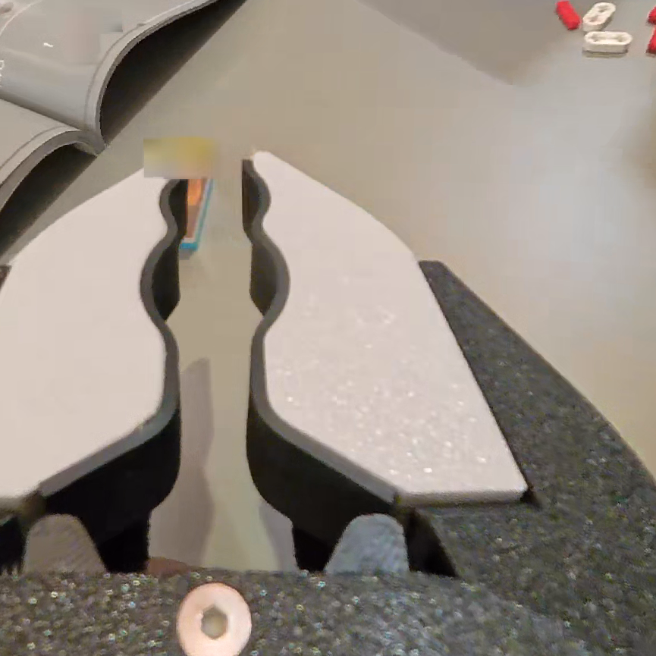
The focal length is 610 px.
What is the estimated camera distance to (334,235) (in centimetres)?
10.2

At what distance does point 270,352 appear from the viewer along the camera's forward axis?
82mm

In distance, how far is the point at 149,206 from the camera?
0.10 meters

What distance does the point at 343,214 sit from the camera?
10.6 cm

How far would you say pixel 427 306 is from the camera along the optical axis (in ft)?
0.30

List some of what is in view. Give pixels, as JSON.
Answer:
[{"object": "open booklet", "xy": [59, 31]}]

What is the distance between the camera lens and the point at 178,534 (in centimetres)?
16.6

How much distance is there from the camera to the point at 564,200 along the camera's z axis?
20.8 cm
